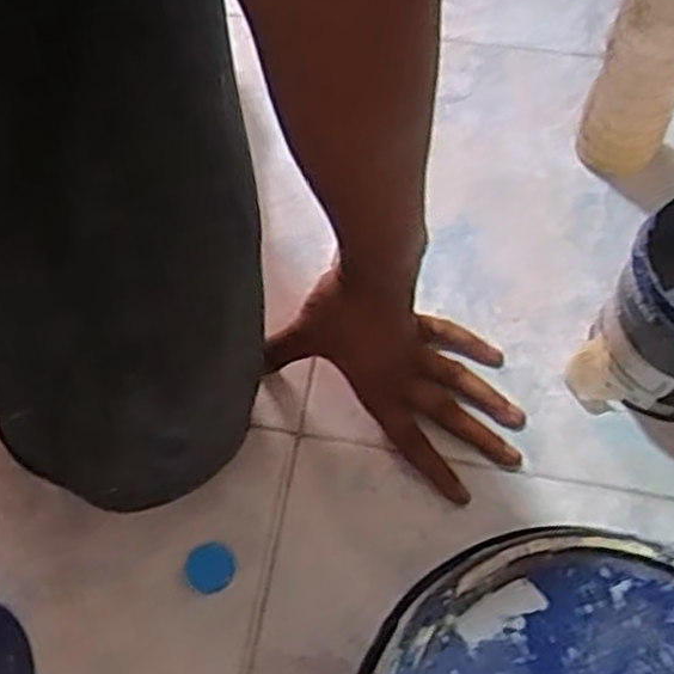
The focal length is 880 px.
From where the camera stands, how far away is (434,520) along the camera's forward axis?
0.583 meters

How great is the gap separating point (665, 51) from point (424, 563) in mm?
369

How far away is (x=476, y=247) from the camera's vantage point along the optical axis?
680mm

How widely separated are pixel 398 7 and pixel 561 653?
0.284 meters

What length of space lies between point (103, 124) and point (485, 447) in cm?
33.0

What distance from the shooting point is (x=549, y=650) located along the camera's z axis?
1.202ft

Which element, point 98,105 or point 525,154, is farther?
point 525,154

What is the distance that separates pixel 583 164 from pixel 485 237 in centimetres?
10.6

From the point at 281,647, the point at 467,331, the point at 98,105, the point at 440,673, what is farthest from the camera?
the point at 467,331

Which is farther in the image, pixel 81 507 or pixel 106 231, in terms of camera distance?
pixel 81 507

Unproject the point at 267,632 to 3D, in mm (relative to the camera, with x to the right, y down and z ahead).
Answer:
(-45, 189, 562)

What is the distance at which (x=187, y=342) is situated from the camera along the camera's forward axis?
490mm

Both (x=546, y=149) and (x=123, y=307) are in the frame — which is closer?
(x=123, y=307)

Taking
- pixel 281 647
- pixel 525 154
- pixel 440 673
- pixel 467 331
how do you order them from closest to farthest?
1. pixel 440 673
2. pixel 281 647
3. pixel 467 331
4. pixel 525 154

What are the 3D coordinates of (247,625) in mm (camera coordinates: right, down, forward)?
(-58, 186, 564)

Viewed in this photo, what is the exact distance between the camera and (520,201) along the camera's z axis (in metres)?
0.701

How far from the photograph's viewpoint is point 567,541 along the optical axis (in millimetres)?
385

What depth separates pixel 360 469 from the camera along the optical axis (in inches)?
23.64

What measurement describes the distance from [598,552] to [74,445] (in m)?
0.273

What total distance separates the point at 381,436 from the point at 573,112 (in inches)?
13.68

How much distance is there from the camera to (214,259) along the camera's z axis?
506 millimetres

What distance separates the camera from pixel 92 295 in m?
0.464

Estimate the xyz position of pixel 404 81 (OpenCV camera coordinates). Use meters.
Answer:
(0.033, -0.126, 0.432)
